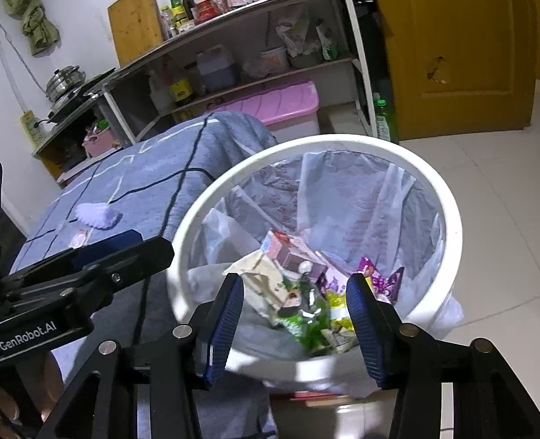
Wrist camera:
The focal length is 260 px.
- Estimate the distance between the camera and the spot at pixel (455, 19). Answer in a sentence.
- From the lens, the spot at pixel (455, 19) is about 591 mm away.
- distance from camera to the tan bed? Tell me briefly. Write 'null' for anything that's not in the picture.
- null
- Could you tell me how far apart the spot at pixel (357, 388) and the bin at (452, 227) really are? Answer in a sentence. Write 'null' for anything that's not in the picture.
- The 3D distance between the spot at pixel (357, 388) and the bin at (452, 227) comes to 123 mm.
